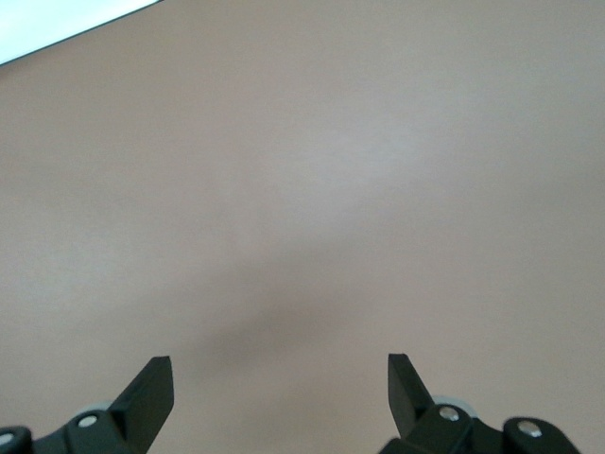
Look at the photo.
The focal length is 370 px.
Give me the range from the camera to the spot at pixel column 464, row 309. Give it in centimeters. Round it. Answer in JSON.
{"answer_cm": 50}
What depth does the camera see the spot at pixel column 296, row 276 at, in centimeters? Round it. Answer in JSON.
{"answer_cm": 51}
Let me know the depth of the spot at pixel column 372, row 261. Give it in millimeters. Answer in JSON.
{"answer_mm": 506}
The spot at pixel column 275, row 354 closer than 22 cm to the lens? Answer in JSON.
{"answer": false}
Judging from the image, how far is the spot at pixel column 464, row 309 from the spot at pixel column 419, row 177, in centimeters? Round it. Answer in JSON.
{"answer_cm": 19}
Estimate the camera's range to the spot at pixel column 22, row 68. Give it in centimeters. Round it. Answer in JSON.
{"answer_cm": 51}
